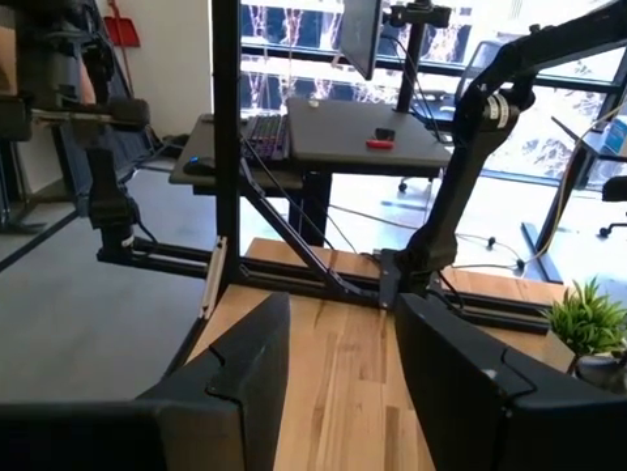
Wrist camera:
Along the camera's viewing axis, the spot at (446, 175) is 0.672m out.
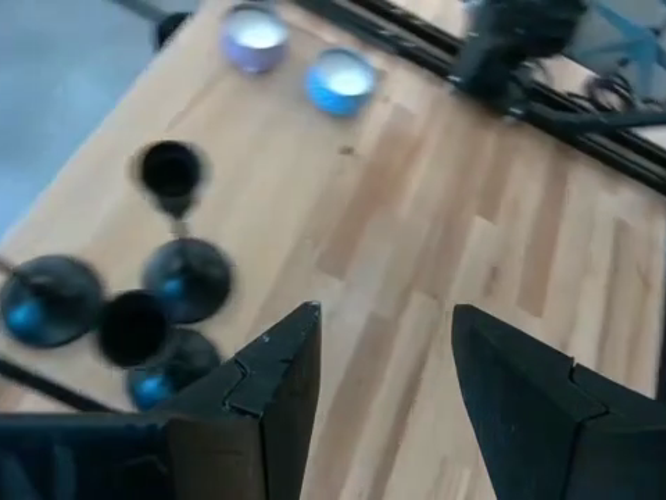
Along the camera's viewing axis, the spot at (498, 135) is 0.693m out.
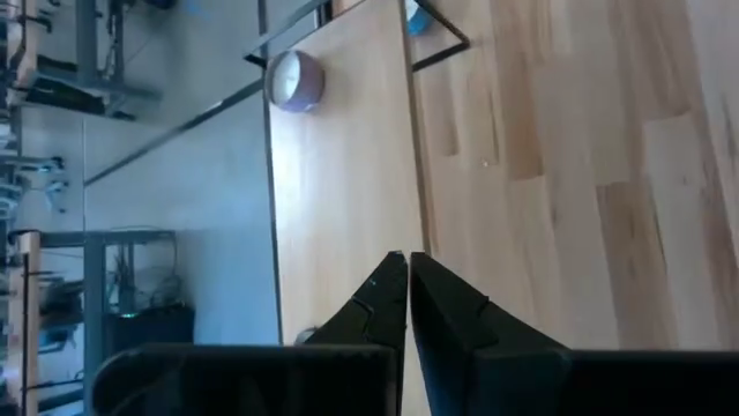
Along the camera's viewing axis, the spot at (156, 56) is 3.144m out.
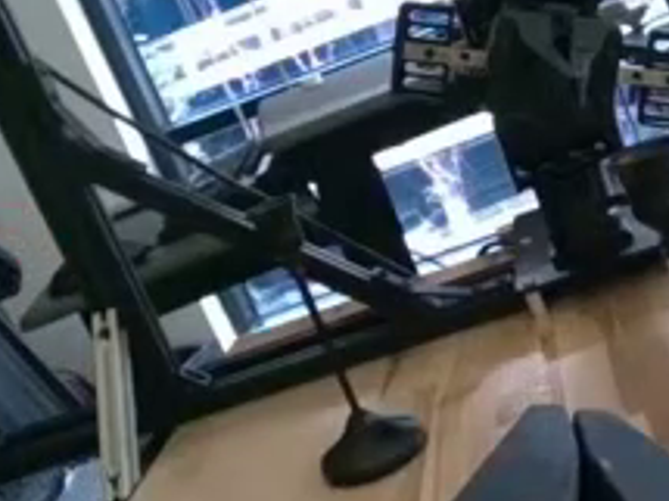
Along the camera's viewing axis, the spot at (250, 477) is 0.681m out.
